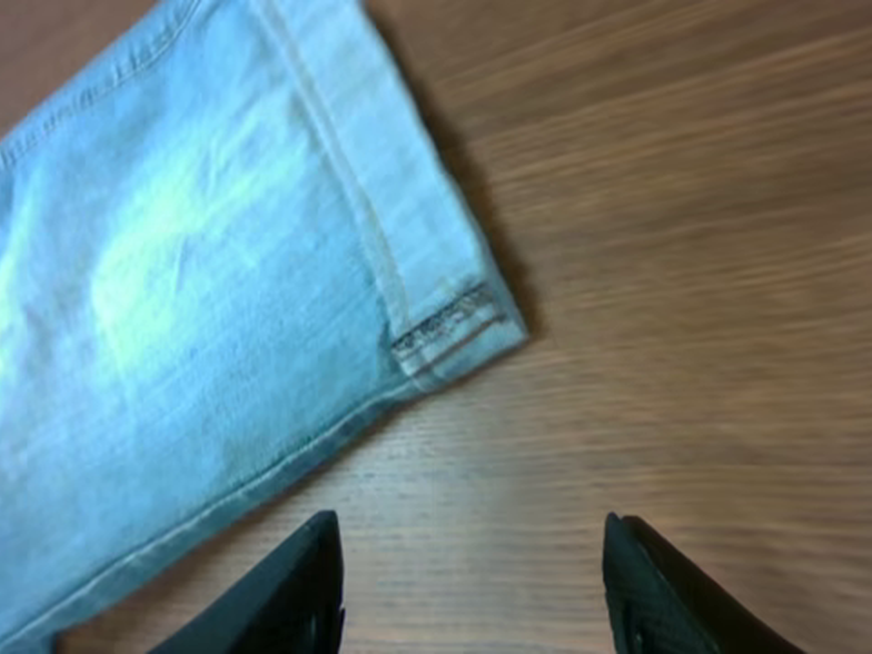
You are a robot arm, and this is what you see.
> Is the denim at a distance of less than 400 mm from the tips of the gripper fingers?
yes
